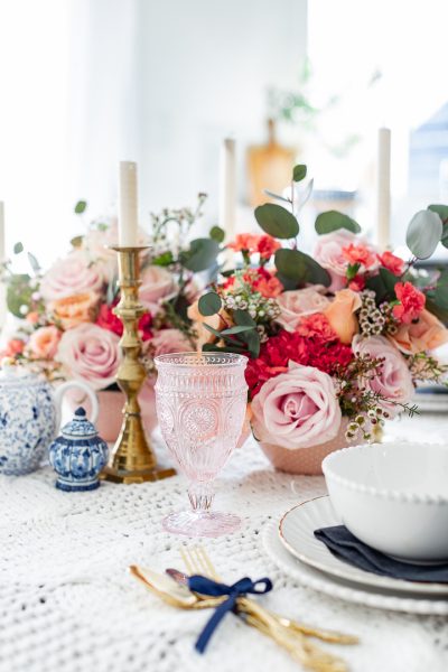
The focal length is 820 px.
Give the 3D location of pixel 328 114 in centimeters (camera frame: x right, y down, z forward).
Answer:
(56, -117, 436)

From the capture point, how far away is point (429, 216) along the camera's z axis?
1036 mm

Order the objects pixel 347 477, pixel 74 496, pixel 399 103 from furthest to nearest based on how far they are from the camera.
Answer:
1. pixel 399 103
2. pixel 74 496
3. pixel 347 477

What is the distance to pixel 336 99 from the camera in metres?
4.28

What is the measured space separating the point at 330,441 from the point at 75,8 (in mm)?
2694

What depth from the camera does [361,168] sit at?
14.3 feet

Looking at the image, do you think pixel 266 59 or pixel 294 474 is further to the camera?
pixel 266 59

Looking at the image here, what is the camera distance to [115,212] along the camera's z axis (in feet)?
4.55

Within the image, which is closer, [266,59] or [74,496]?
[74,496]

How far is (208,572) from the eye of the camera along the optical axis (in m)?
0.75

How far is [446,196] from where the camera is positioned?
4277mm

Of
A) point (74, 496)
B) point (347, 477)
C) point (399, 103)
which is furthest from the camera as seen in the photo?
point (399, 103)

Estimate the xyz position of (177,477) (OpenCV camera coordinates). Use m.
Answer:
(-0.06, 0.19, 1.11)

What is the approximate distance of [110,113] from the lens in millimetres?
3463

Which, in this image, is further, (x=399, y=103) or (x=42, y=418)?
(x=399, y=103)

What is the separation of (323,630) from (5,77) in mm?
2700

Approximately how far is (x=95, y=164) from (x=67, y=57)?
424 millimetres

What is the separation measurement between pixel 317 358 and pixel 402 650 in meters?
0.47

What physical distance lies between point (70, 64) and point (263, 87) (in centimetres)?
158

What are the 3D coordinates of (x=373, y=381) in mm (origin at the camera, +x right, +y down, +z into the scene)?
(189, 57, 1039)

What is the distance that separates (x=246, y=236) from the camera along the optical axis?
1.13m

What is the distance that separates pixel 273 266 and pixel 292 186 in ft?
0.41

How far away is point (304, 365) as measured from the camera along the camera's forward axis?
1.02m
